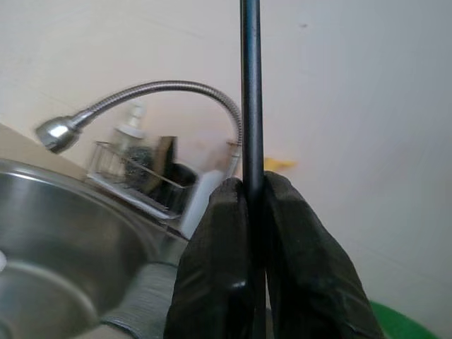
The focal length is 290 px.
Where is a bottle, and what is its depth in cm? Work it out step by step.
Position in the image: (128, 135)
Endpoints: (118, 152), (143, 109)
Size in the image = √((143 - 118)² + (152 - 109)²) = 50 px
True size ≈ 9.9 cm
Distance from the camera = focal length · true size / size in the image = 290 · 9.9 / 50 = 57.4 cm
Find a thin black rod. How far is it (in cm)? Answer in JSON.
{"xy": [251, 30], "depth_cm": 9.5}
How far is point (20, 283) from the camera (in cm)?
47.0
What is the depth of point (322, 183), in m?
0.499
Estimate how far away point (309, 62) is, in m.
0.516
